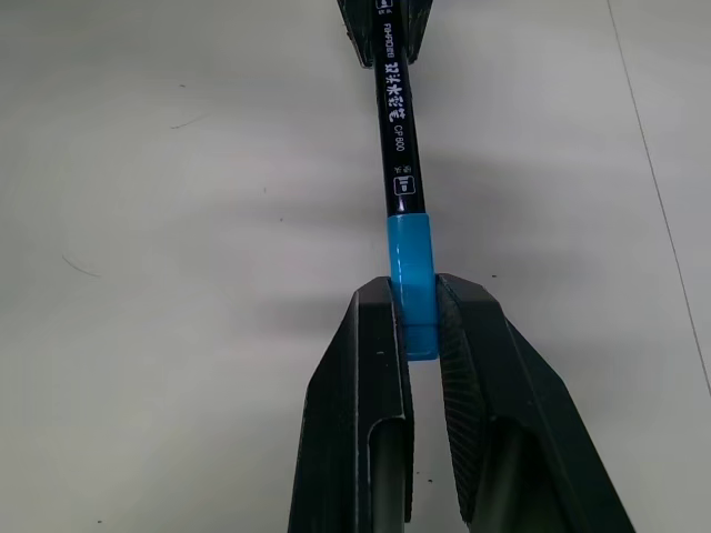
Input: nearer the camera? point x=277, y=192 or the bright blue cap near x=408, y=261
Output: The bright blue cap near x=408, y=261 is the nearer one.
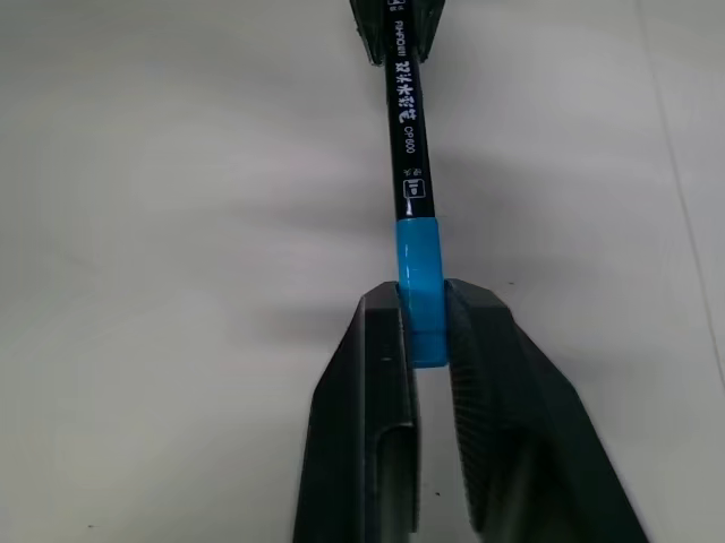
Input: nearer the camera? point x=554, y=387 or the cap near x=418, y=291
Output: Point x=554, y=387 is the nearer one.
